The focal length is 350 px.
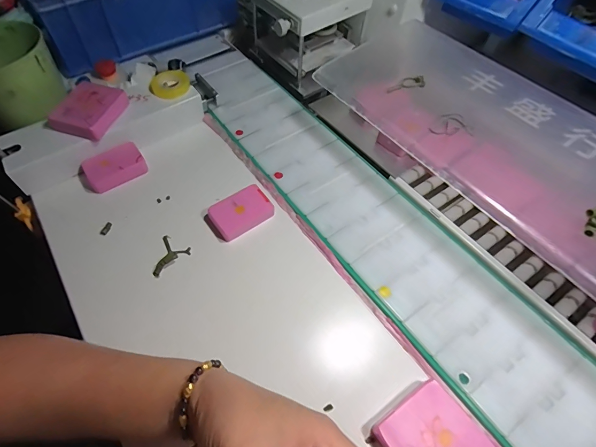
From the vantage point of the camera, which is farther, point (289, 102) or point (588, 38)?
point (289, 102)

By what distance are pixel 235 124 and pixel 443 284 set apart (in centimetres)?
33.4

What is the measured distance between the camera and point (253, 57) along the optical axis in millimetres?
605

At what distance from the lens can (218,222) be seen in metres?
0.394

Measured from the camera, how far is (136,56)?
58.0 centimetres

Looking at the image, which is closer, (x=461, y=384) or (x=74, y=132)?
(x=461, y=384)

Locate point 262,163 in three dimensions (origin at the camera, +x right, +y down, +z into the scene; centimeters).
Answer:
(-4.8, -7.9, 45.8)

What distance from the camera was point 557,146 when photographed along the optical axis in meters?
0.362

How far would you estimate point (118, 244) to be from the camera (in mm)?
418

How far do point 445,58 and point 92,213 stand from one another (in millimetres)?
465

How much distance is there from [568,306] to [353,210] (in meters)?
0.234

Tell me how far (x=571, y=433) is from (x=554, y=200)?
8.24 inches

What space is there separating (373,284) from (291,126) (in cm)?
25.1

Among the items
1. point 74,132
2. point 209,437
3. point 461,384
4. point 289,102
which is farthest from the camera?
point 289,102

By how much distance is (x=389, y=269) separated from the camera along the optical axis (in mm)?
381

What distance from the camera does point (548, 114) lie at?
380 mm

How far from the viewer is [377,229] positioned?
406 millimetres

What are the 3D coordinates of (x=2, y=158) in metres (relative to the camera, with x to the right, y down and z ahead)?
(-0.358, -0.079, 0.391)

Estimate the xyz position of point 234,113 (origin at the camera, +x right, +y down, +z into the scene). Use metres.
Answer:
(-0.095, -0.162, 0.508)

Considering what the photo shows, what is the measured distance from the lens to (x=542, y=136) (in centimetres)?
36.8

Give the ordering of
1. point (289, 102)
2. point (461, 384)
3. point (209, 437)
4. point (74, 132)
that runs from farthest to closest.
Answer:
1. point (289, 102)
2. point (74, 132)
3. point (461, 384)
4. point (209, 437)

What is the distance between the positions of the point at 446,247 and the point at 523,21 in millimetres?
260

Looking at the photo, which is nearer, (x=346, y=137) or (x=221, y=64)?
(x=346, y=137)
